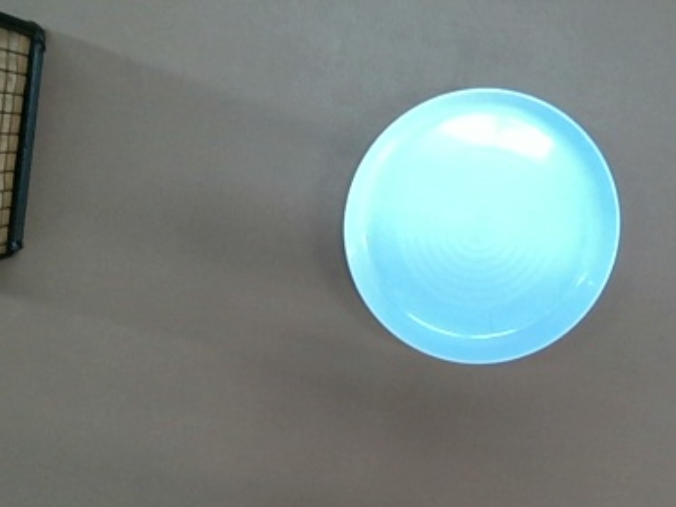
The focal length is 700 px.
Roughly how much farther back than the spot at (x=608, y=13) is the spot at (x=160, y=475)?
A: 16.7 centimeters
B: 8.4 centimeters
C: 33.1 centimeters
B
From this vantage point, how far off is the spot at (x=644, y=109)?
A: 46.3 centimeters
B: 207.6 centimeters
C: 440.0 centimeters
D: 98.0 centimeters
A
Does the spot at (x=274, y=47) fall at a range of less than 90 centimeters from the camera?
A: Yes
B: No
A
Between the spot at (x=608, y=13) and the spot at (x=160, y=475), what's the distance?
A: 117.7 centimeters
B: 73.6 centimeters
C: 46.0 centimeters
C
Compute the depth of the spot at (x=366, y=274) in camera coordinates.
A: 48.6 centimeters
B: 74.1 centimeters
A
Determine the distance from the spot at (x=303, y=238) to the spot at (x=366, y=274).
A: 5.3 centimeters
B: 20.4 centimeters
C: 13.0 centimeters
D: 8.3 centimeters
A
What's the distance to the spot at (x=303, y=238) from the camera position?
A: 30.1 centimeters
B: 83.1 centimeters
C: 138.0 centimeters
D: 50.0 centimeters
D
